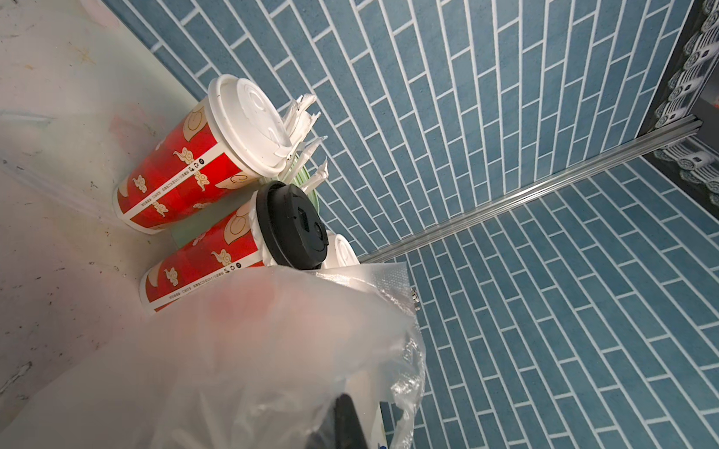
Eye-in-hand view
Can you see whether the spot at <236, 16> or the spot at <673, 204> is farther from the camera?
The spot at <673, 204>.
In this image, is the spot at <598, 155> over 70 cm away from the camera? (Y/N)
Y.
How far does the spot at <618, 12> lie from the point of view of this shot?
About 57.3 cm.
Is the spot at <576, 347> nearer the camera than the spot at <258, 68> is? (Y/N)
N.
Please estimate how far the spot at <258, 68> lies from the spot at <576, 347>.
About 86.1 cm.
At what distance from the camera does the spot at <361, 98> appear?
About 59.6 cm.
need distance the spot at <618, 12> to the spot at <236, 16>
About 66.1 cm.
